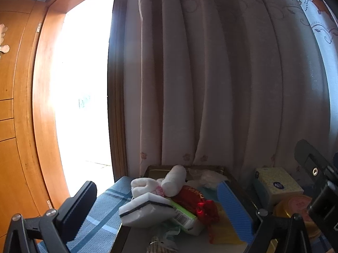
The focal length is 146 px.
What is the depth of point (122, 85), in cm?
40.5
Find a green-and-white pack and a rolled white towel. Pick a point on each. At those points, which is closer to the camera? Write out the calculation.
Green-and-white pack: pixel (185, 218), depth ~ 18.5 cm
Rolled white towel: pixel (175, 180), depth ~ 24.4 cm
Comparison: 18.5 < 24.4
Closer: green-and-white pack
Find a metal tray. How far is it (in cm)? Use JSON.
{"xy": [113, 251], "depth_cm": 13.6}
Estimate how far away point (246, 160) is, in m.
0.32
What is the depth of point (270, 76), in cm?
23.6
